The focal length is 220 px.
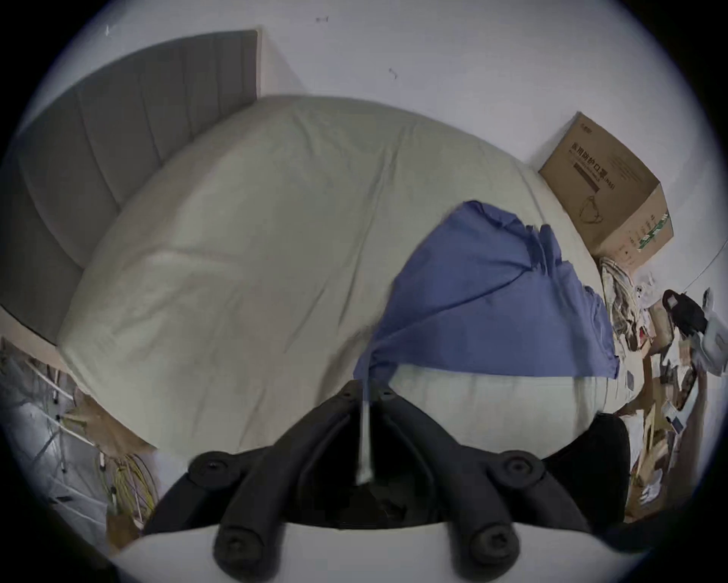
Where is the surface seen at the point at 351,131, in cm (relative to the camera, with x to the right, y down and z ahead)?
(-3.4, -41.7, 45.9)

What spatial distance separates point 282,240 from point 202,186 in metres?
0.22

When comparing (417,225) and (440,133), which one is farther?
(440,133)

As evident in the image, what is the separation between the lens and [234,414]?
160 millimetres

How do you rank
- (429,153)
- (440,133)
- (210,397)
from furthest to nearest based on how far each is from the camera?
(440,133), (429,153), (210,397)

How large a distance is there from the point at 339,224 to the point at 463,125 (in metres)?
0.98

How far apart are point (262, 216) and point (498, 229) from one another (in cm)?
42.8

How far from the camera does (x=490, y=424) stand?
20.1 centimetres

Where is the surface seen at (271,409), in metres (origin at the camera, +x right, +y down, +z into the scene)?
(-0.088, 0.111, 0.172)

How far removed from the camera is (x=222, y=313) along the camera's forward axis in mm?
203

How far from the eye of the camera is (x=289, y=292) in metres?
0.23

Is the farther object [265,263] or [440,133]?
[440,133]

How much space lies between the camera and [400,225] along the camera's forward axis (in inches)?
12.40

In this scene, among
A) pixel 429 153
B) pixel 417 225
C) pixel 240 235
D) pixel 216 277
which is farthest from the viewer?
pixel 429 153

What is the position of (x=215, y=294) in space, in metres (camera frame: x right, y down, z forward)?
(-0.171, 0.003, 0.211)

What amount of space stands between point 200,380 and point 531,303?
47.5 cm

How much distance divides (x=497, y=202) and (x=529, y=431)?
48.9 cm

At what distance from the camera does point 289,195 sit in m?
0.30

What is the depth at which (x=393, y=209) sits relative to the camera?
32.9cm

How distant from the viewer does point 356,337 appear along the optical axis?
224 mm

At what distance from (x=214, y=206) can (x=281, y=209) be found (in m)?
0.12

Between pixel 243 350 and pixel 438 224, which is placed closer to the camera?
pixel 243 350

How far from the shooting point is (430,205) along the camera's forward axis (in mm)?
357
